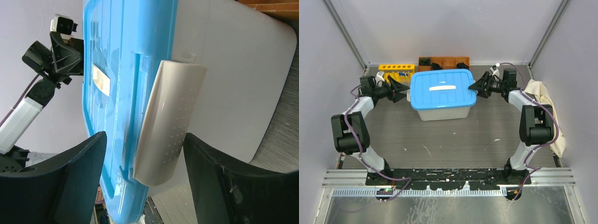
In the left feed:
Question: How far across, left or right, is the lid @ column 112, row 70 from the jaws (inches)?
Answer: left by 1.1

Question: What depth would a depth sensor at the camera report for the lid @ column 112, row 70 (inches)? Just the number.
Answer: 6.4

